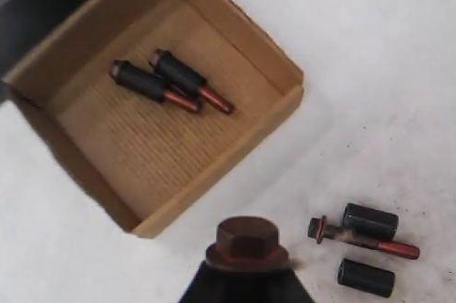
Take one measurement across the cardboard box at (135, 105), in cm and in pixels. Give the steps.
True size ≈ 18.1 cm
Opposite edges: (65, 169), (241, 10)
Size in the image = sqrt((241 - 65)^2 + (169 - 10)^2) = 237 px
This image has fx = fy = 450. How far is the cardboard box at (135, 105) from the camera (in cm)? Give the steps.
Distance from the camera = focal length * true size / size in the image = 450 * 18.1 / 237 = 34.4 cm
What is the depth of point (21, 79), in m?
0.369
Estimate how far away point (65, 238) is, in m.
0.372
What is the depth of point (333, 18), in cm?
39.7
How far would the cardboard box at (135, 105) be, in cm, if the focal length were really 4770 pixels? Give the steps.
Distance from the camera = focal length * true size / size in the image = 4770 * 18.1 / 237 = 364.3 cm
